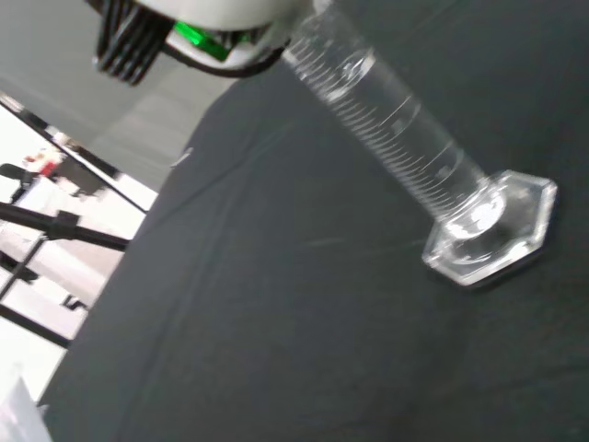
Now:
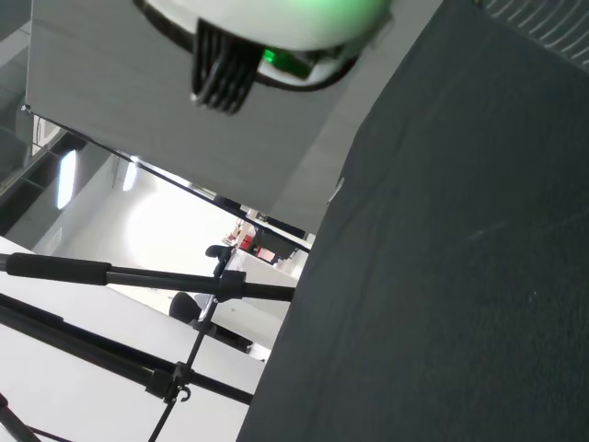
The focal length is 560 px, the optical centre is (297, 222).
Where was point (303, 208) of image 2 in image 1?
[128, 152]
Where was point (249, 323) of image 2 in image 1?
[43, 258]
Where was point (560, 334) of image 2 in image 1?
[355, 322]
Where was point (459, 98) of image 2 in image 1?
[313, 124]
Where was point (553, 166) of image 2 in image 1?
[371, 211]
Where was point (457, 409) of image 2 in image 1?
[282, 360]
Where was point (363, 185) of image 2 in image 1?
[215, 164]
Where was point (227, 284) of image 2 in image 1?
[61, 224]
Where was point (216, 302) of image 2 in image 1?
[44, 239]
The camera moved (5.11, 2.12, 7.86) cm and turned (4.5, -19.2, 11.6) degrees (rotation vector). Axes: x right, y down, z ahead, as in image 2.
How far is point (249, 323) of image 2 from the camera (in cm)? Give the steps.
Same point in image 1: (43, 258)
Lens distortion: small
With the camera's turn undone = (43, 258) rotated by (-4.5, 19.2, -11.6) degrees = (259, 326)
Disparity in x = 259 - 249 = 10 px
Pixels from centre = 259 - 297 = -38 px
Depth = (focal length * move right - pixels from centre * move ahead) / disparity = (560 * 5.11 - (-38) * 7.86) / 10 = (2861.6 - (-298.68)) / 10 = 3160.28 / 10 = 316.0 cm
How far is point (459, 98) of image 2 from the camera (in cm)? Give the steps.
Same point in image 1: (313, 124)
Lens distortion: small
With the camera's turn undone = (313, 124) rotated by (-4.5, 19.2, -11.6) degrees = (490, 143)
Disparity in y = 143 - 98 = 45 px
Pixels from centre = 143 - 222 = -79 px
Depth = (focal length * move down - pixels from centre * move ahead) / disparity = (560 * 2.12 - (-79) * 7.86) / 45 = (1187.2 - (-620.94)) / 45 = 1808.14 / 45 = 40.2 cm
